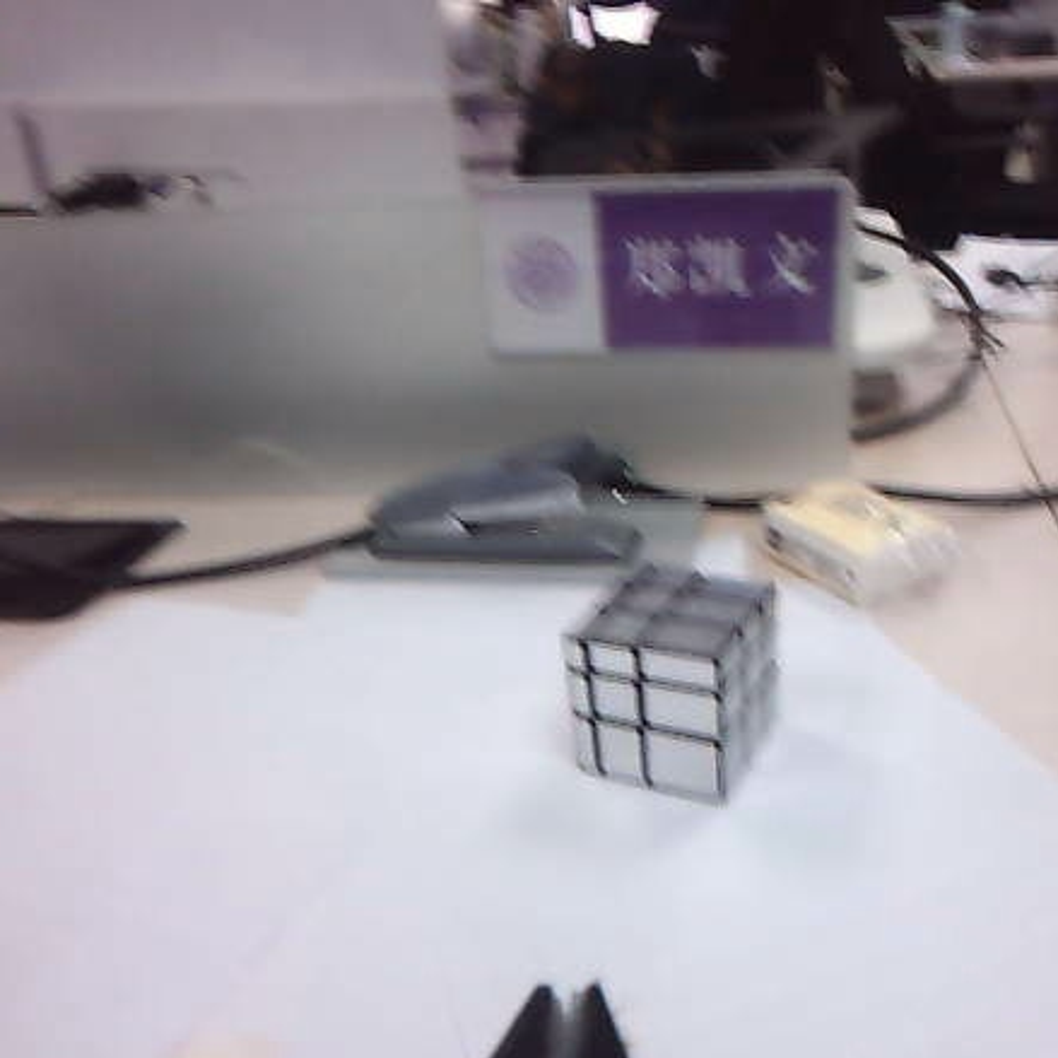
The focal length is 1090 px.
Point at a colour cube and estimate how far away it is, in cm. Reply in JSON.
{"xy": [671, 661], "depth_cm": 35.6}
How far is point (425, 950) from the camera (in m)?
0.32
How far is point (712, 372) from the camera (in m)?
0.57
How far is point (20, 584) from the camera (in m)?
0.54
